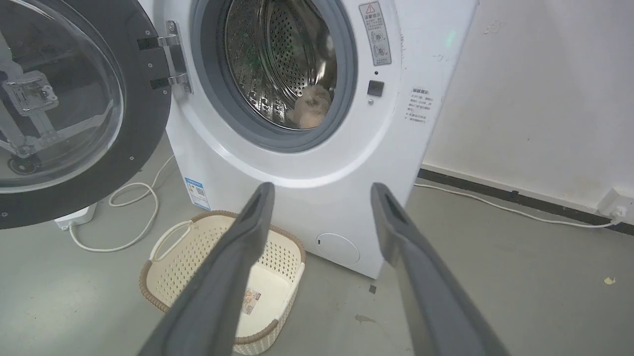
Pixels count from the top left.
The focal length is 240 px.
pixel <148, 50> depth value = 17.4in
measured distance pixel <69, 30> to pixel <51, 314> = 25.1in
sensor-to-pixel <190, 160> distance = 25.7in
pixel <210, 62> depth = 19.6in
more distant of pixel <69, 30> / pixel <71, 204> = pixel <71, 204>
distance camera to pixel <51, 314> = 20.6in
